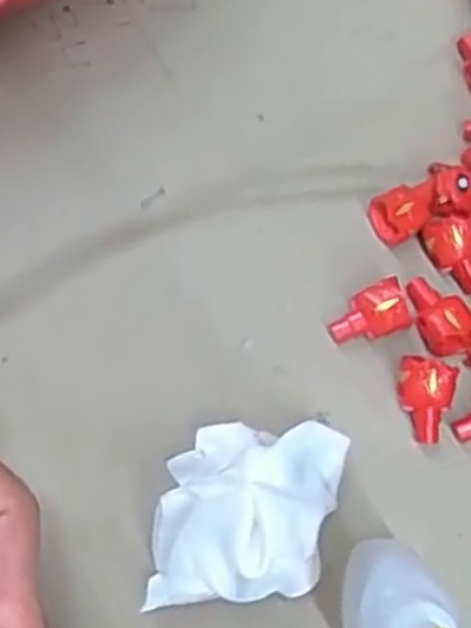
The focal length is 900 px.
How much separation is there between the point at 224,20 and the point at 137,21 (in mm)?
32

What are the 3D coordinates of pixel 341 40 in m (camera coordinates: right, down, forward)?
(0.038, -0.099, 0.321)

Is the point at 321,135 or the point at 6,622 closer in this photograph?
the point at 6,622

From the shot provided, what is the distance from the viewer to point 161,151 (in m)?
0.30

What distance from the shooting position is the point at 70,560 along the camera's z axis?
0.873 feet

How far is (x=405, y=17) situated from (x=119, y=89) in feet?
0.35

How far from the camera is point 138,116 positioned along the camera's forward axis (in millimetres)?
308

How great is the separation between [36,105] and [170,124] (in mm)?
48

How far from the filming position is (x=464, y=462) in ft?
0.93

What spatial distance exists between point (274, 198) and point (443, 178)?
5.5 centimetres

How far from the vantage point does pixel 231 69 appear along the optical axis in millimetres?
316

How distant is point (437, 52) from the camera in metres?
0.32

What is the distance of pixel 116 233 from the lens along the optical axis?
0.971 feet

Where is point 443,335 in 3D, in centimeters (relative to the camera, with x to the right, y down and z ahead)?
(6.3, 0.6, 28.2)

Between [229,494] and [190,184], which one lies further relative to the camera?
[190,184]

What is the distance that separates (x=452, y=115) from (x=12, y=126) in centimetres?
15.3

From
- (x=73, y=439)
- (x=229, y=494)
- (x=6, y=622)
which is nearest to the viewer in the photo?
(x=6, y=622)

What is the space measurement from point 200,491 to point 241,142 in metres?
0.12

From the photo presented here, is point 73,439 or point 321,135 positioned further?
point 321,135

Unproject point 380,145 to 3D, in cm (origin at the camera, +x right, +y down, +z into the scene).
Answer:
(5.0, -5.8, 30.9)

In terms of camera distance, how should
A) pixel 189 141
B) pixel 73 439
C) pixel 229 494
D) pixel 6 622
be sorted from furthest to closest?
1. pixel 189 141
2. pixel 73 439
3. pixel 229 494
4. pixel 6 622

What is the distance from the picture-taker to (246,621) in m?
0.27

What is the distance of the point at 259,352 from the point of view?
0.947 ft
